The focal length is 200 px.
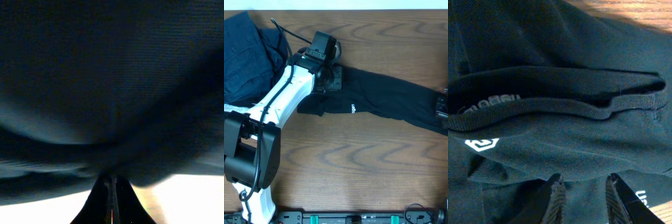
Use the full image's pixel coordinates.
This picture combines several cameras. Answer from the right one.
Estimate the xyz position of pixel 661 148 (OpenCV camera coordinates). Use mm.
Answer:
(88, 32, 164)

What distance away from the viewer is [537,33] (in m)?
0.144

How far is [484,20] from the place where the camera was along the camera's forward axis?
0.436 ft

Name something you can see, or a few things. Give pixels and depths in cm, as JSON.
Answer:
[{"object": "collar", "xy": [546, 102], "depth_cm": 13.4}]

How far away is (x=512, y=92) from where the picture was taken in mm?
143

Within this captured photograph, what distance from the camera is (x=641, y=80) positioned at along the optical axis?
161 mm

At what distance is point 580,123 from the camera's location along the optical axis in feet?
0.466

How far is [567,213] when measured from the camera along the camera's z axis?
16.3cm

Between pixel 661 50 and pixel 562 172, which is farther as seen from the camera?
pixel 661 50

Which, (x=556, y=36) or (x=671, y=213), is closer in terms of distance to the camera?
(x=556, y=36)

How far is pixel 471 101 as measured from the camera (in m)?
0.137

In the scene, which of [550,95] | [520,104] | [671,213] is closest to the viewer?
[520,104]

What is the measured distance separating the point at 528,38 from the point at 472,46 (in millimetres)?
35

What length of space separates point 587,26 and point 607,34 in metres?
0.018

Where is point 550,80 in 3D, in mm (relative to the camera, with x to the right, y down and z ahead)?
(-6, -23, 146)

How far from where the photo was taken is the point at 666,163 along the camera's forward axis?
163 millimetres

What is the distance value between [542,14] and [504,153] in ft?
0.321

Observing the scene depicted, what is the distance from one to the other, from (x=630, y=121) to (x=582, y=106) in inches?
1.73
